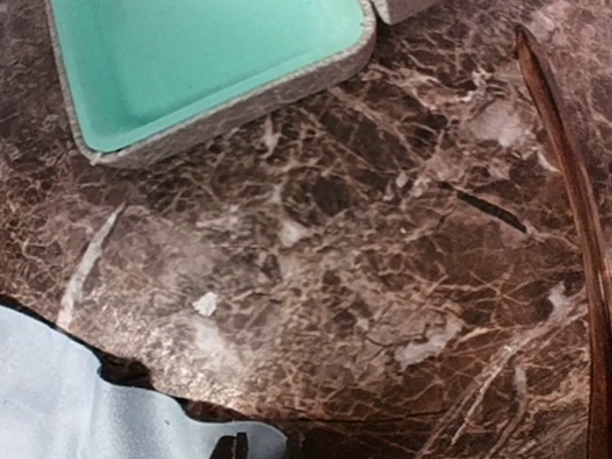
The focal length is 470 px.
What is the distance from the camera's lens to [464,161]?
3.76 inches

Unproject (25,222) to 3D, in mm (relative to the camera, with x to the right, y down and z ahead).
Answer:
(-74, -1, 108)

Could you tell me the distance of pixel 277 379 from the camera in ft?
0.324

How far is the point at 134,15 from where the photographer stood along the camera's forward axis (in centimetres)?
10.4

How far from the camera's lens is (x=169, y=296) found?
10.2 cm

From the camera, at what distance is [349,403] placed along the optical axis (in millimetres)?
97

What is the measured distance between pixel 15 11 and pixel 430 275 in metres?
0.138

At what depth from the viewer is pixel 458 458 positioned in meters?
0.093

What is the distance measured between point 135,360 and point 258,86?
6.9 cm

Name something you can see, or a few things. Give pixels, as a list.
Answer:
- thin brown temple (586, 217)

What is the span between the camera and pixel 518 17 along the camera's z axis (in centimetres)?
9.5

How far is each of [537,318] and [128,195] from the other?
0.097m

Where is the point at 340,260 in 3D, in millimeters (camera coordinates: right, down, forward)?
(7, 7, 98)

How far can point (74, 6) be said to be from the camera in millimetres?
95

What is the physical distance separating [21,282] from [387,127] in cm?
10.1
